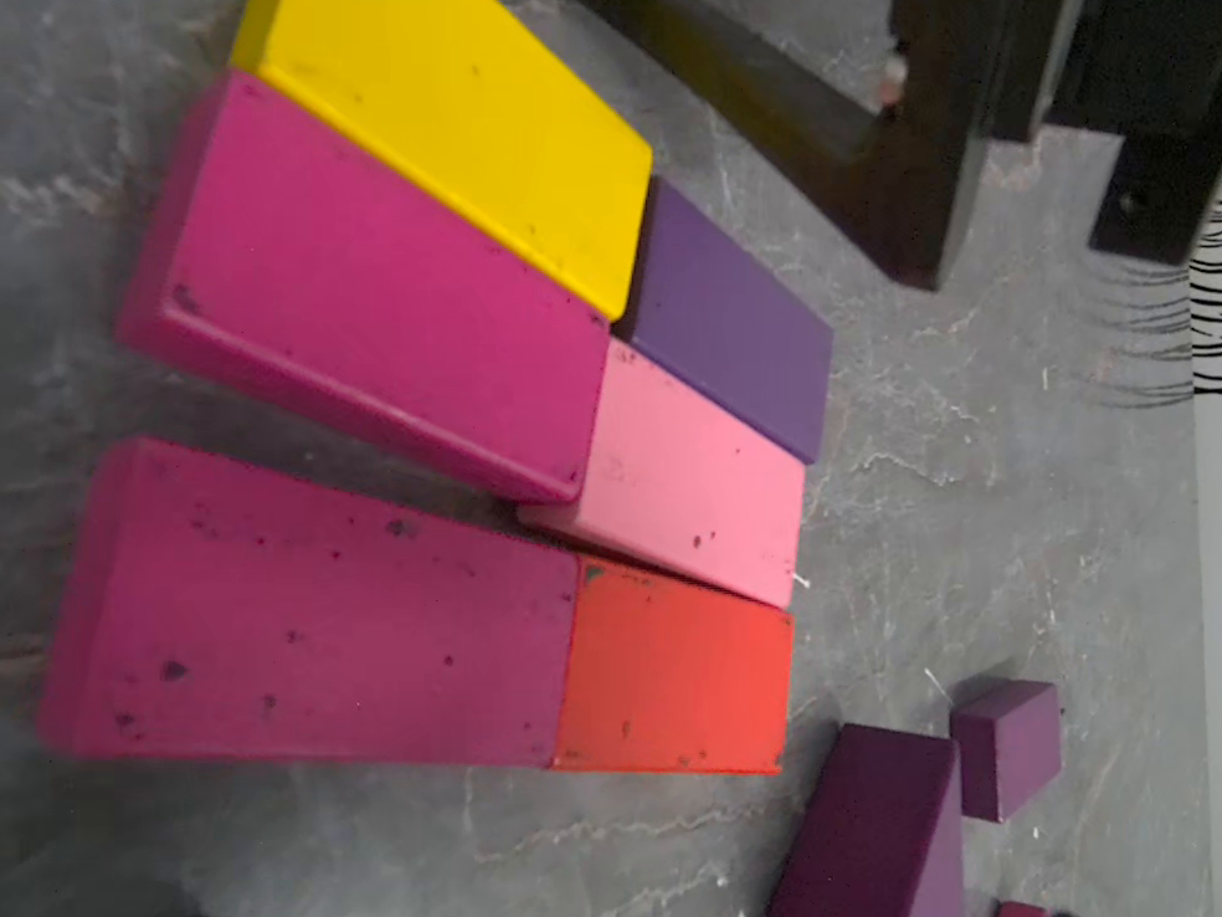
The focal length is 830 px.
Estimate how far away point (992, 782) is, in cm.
24.6
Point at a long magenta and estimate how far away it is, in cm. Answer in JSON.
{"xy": [314, 615], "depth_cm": 9.2}
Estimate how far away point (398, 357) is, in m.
0.10
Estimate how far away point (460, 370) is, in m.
0.11
